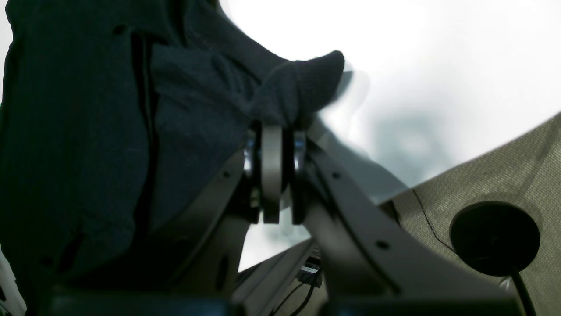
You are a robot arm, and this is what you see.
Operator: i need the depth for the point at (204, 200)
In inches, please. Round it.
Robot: roughly 3 inches
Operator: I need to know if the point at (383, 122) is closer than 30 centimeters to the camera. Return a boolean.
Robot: true
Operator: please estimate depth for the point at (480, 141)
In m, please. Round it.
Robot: roughly 0.11 meters
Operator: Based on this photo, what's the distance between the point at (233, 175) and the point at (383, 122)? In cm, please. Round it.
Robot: roughly 9 centimeters
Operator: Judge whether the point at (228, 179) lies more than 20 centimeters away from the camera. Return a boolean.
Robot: false
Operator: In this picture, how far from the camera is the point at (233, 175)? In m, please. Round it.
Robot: roughly 0.09 meters
